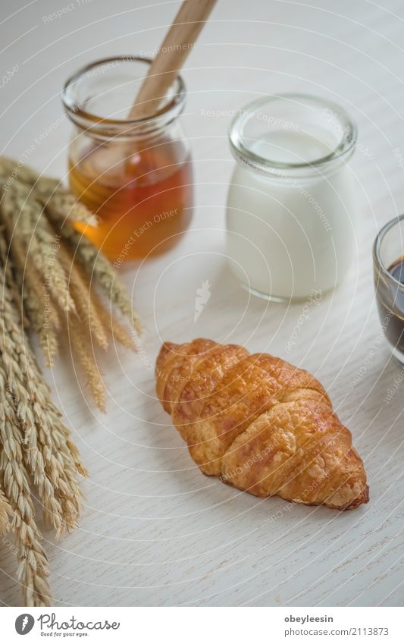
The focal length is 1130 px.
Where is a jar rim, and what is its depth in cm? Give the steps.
Location: (288, 165)
Edges: (229, 138), (356, 133)
Size in pixels = √((356 − 229)² + (138 − 133)²) = 127 px
Physical size ≈ 5.9 cm
Distance = focal length × physical size ÷ size in pixels = 1130 × 5.9 ÷ 127 = 52.5 cm
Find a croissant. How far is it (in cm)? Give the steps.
Location: (260, 425)
Edges: (158, 355), (367, 497)
Size in pixels = √((367 − 158)² + (497 − 355)²) = 253 px
Physical size ≈ 10.7 cm
Distance = focal length × physical size ÷ size in pixels = 1130 × 10.7 ÷ 253 = 47.8 cm
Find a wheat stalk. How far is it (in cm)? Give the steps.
Location: (92, 262)
Edges: (48, 199), (141, 331)
Size in pixels = √((141 − 48)² + (331 − 199)²) = 161 px
Physical size ≈ 7.9 cm
Distance = focal length × physical size ÷ size in pixels = 1130 × 7.9 ÷ 161 = 55.4 cm
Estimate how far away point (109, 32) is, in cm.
73.0
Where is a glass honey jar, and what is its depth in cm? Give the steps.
Location: (127, 161)
Edges: (108, 59), (147, 256)
Size in pixels = √((147 − 108)² + (256 − 59)²) = 201 px
Physical size ≈ 9.9 cm
Distance = focal length × physical size ÷ size in pixels = 1130 × 9.9 ÷ 201 = 55.7 cm
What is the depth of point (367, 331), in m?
0.54
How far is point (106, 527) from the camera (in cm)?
47.3
